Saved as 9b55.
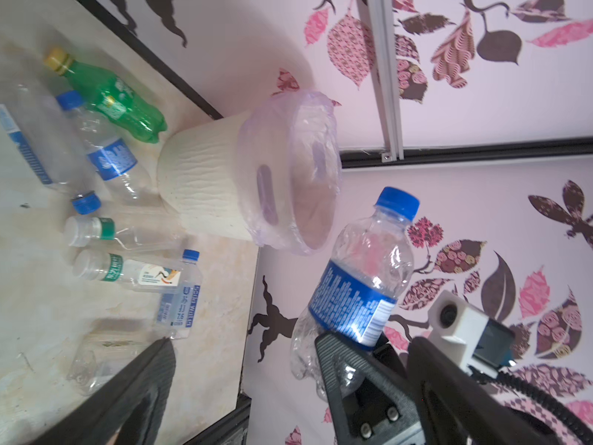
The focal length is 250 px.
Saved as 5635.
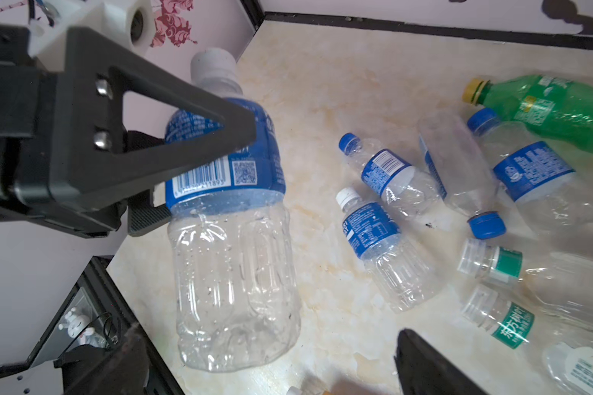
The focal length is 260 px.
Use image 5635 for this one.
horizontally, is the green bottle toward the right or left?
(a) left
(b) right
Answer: b
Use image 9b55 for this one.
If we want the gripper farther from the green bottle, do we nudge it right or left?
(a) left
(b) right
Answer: b
